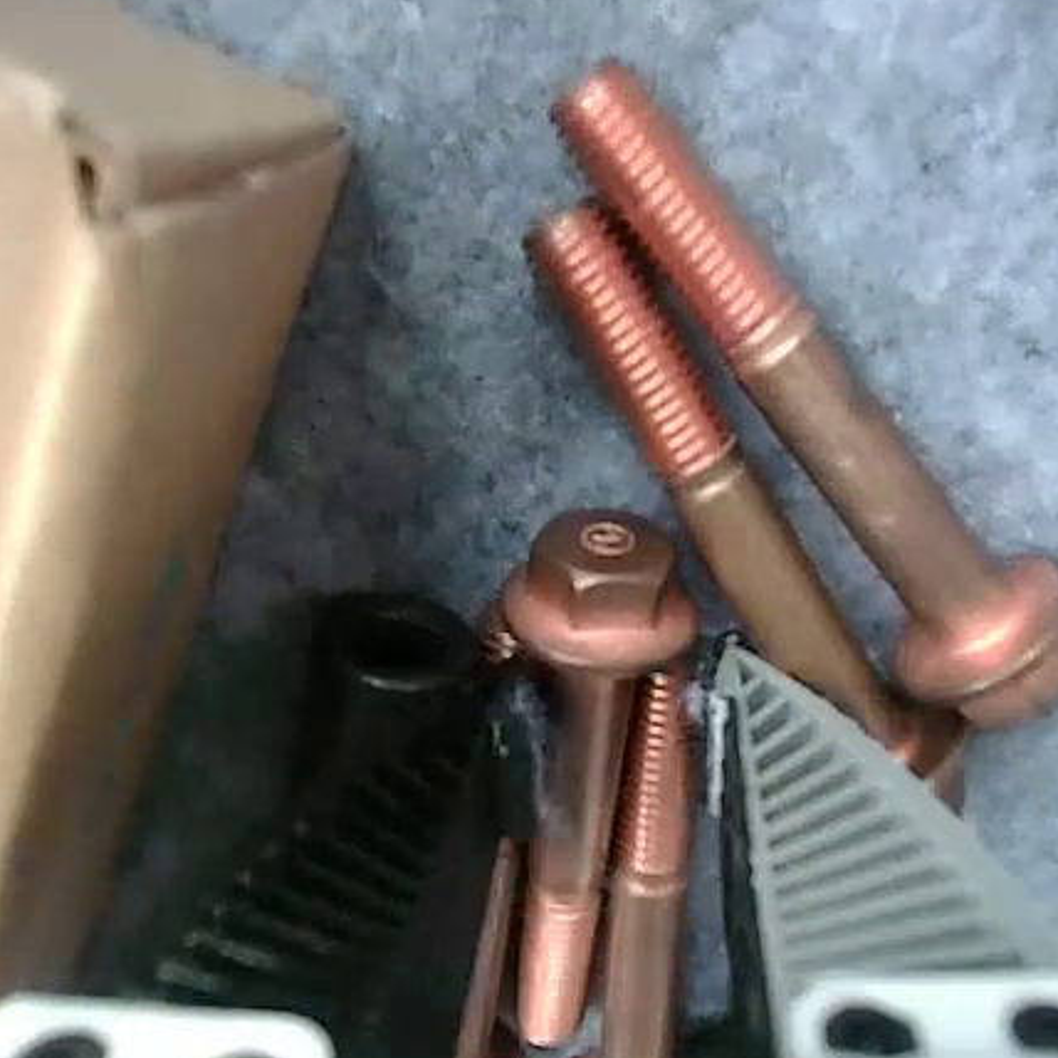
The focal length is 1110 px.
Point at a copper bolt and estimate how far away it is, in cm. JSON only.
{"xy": [992, 651], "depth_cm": 10.8}
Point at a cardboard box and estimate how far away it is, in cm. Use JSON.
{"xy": [147, 218], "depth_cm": 5.8}
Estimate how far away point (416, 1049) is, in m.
0.09
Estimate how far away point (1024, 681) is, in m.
0.11
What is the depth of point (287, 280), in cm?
9.7
